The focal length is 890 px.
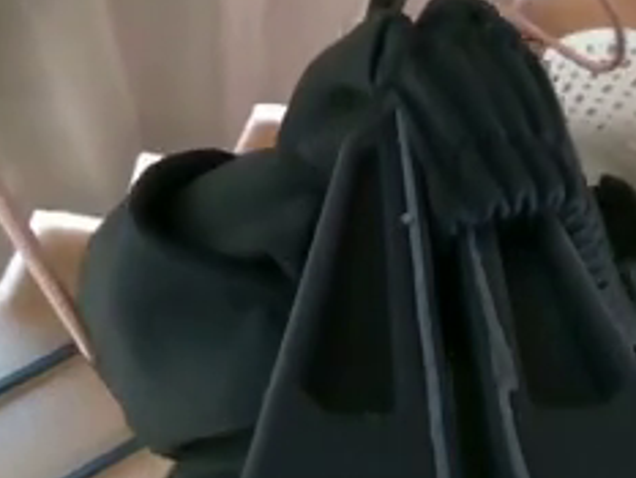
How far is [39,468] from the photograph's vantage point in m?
1.275

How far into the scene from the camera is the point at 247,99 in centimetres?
135.9

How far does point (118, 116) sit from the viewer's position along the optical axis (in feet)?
3.957

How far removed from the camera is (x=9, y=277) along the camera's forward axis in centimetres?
136.2

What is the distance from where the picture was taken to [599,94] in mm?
1392

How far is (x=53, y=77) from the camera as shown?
97.2 cm
